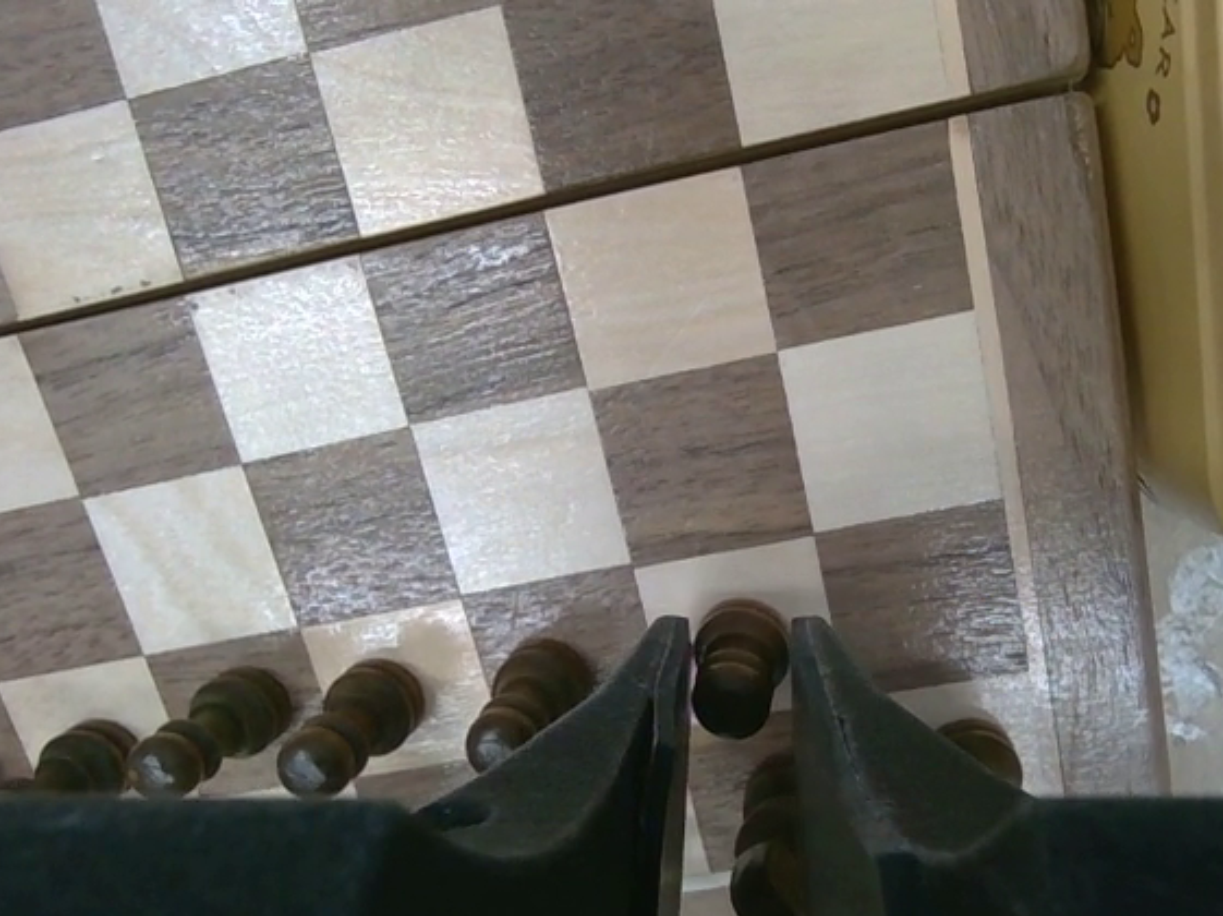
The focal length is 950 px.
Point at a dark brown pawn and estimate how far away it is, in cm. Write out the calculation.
Pixel: (369, 718)
Endpoints: (322, 704), (372, 754)
Size in the image = √((372 - 322)² + (754 - 704)²) = 71 px
Real size ≈ 1.1 cm
Depth = focal length × real size / size in the image = 950 × 1.1 / 71 = 14.7 cm
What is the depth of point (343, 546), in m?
0.160
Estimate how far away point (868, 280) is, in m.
0.143
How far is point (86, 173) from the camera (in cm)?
14.7
